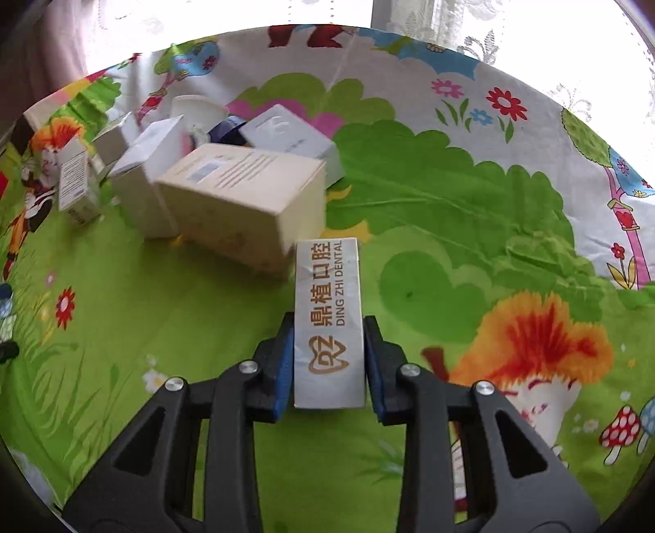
direct distance the paper cup seen at <197, 112>–the beige carton seen at <246, 205>	19.0 cm
measured depth of the paper cup seen at <197, 112>	20.6 cm
camera distance difference the surface at <524, 297> vs the beige carton seen at <246, 205>	2.0 cm
3D distance between the long white dental box seen at <329, 320> and the surface at <219, 100>	28.5 cm
